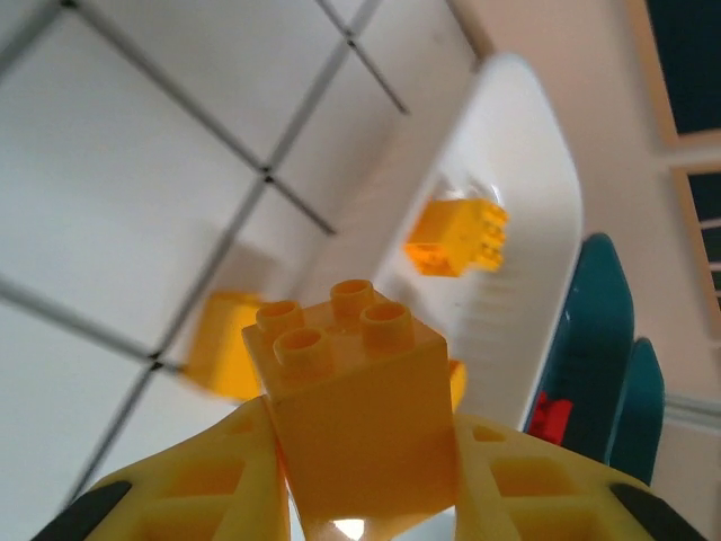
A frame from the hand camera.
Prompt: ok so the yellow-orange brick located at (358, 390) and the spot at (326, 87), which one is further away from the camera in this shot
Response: spot at (326, 87)

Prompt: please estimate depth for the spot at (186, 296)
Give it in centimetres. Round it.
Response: 19

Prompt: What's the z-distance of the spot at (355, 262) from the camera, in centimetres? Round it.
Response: 20

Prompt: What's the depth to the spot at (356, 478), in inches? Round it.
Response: 3

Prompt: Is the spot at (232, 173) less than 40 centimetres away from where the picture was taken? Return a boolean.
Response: True

